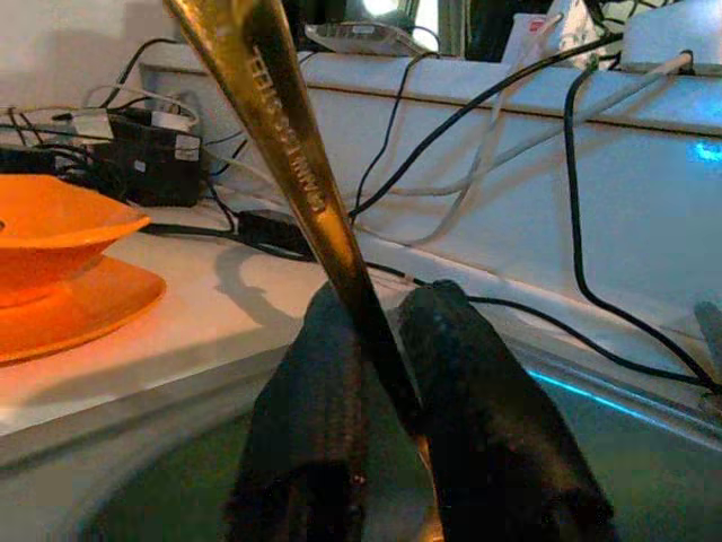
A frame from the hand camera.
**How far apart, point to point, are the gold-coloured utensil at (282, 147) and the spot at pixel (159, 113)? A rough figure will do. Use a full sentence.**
The estimated distance from the spot at pixel (159, 113) to the gold-coloured utensil at (282, 147) is 653mm.

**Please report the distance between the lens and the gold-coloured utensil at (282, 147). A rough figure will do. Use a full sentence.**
The distance between the lens and the gold-coloured utensil at (282, 147) is 62mm.

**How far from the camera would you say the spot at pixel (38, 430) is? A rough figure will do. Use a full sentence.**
The z-distance from the camera to the spot at pixel (38, 430) is 187mm.

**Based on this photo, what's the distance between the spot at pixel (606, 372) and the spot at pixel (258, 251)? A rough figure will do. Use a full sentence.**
A string stretched from the spot at pixel (606, 372) to the spot at pixel (258, 251) would measure 369mm.

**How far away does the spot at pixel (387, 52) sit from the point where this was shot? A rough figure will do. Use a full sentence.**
As far as I can tell, the spot at pixel (387, 52) is 474mm from the camera.

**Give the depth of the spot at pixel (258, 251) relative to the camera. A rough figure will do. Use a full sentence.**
The z-distance from the camera to the spot at pixel (258, 251) is 521mm.

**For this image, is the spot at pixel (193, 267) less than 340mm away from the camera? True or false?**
False.

